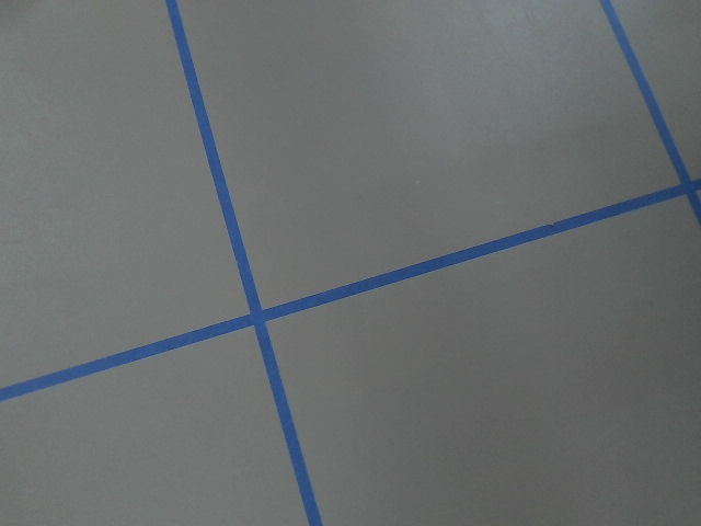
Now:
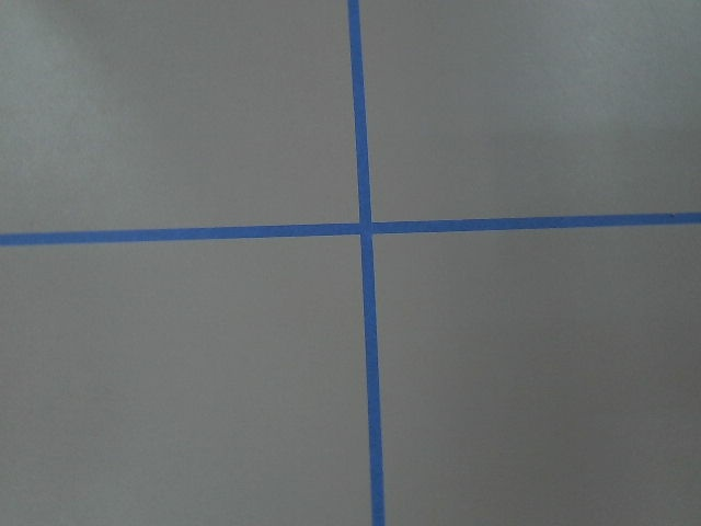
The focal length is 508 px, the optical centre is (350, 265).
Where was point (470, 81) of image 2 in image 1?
[327, 147]
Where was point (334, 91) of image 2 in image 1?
[197, 191]
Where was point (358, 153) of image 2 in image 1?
[234, 246]
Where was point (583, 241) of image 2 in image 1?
[471, 274]
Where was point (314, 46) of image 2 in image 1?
[168, 152]
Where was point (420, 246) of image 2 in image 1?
[314, 320]
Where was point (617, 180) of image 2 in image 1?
[490, 205]
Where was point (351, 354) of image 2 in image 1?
[271, 446]
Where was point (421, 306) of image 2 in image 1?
[329, 380]
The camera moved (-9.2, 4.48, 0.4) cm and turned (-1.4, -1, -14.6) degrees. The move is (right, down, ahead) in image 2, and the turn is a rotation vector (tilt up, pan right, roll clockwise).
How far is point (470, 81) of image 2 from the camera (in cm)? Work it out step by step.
In image 1: (327, 147)
Lens distortion: small
Without the rotation = (327, 147) rotated by (1.4, 1, 14.6) degrees = (368, 133)
Shift in x = 368 - 470 = -102 px
Pixels from centre = 368 - 350 = 18 px
Depth = (focal length * move right - pixels from centre * move ahead) / shift = (508 * (-9.2) - 18 * 0.4) / (-102) = (-4673.6 - 7.2) / (-102) = -4680.8 / (-102) = 45.9 cm
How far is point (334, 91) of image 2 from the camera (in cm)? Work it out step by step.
In image 1: (197, 191)
Lens distortion: small
Without the rotation = (197, 191) rotated by (1.4, 1, 14.6) degrees = (231, 144)
Shift in x = 231 - 334 = -103 px
Pixels from centre = 231 - 350 = -119 px
Depth = (focal length * move right - pixels from centre * move ahead) / shift = (508 * (-9.2) - (-119) * 0.4) / (-103) = (-4673.6 - (-47.6)) / (-103) = -4626 / (-103) = 44.9 cm
